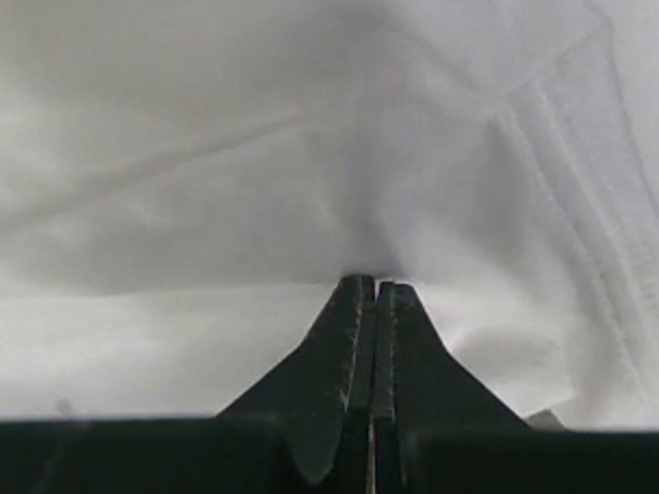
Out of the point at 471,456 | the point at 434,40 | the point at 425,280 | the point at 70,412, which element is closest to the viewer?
the point at 471,456

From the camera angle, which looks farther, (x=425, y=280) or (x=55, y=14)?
(x=425, y=280)

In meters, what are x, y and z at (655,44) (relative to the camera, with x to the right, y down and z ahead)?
(0.052, -0.032, 0.131)

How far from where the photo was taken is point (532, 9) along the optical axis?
0.116m

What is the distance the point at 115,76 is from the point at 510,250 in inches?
2.71

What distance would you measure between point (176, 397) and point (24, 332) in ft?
0.100

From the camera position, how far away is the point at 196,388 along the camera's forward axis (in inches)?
6.54

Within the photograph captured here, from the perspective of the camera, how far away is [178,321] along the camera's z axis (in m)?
0.157

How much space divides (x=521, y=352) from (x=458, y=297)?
1.8cm

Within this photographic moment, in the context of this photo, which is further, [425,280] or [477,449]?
[425,280]

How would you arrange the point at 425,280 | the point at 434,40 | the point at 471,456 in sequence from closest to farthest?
the point at 471,456 < the point at 434,40 < the point at 425,280

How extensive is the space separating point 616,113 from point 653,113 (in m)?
0.015

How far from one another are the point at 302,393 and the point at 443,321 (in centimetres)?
6.5

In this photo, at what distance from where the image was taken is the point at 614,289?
14.2cm

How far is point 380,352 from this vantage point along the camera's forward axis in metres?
0.107

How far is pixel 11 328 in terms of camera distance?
6.09 inches

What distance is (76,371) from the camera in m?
0.162

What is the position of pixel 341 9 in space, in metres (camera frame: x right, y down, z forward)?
(0.002, -0.033, 0.118)

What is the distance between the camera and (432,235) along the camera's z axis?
142 mm

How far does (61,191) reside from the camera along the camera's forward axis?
13.8cm

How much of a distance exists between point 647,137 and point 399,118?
0.045 meters

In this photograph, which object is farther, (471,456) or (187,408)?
(187,408)

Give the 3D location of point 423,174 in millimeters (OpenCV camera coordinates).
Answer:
(15, -12, 134)
